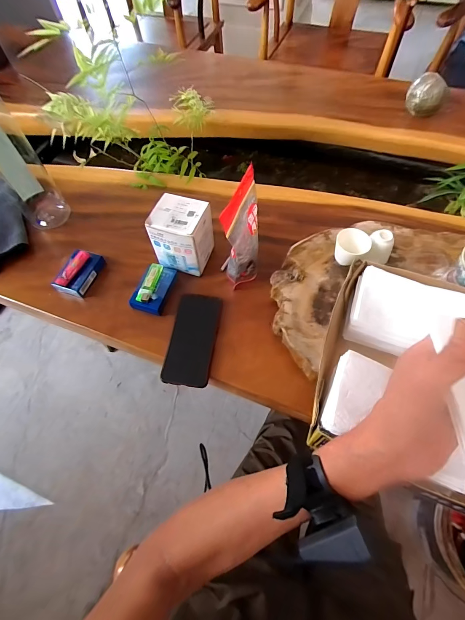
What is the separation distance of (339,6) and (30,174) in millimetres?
1791

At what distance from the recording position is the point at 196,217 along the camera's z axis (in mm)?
506

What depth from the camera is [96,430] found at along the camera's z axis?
3.712 ft

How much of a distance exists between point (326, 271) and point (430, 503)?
778 mm

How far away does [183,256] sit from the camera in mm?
540

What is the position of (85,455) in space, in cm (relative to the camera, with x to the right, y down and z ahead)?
(-53.5, 53.0, 110.4)

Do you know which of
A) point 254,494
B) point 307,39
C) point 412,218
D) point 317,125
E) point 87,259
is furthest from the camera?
point 307,39

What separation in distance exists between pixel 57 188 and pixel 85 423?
85.7 cm

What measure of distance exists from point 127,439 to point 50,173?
3.019 feet

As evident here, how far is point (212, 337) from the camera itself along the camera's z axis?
0.50m

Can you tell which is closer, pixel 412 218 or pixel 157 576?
pixel 157 576

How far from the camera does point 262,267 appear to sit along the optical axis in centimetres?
59.3

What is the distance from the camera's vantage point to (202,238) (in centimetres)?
53.4

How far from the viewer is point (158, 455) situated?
109.7 centimetres

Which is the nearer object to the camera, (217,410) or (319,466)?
(319,466)

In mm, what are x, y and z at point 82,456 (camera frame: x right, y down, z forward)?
(-544, 533, 1105)

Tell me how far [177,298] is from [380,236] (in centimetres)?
36.4

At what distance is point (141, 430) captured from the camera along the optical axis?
115.5 cm

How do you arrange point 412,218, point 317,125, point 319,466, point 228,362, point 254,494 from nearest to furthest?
1. point 319,466
2. point 254,494
3. point 228,362
4. point 412,218
5. point 317,125

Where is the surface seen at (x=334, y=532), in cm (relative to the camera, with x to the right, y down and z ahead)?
(8.6, 18.7, 25.6)

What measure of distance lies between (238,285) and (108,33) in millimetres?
1680

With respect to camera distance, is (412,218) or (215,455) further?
(215,455)

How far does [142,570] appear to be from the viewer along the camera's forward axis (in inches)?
11.78
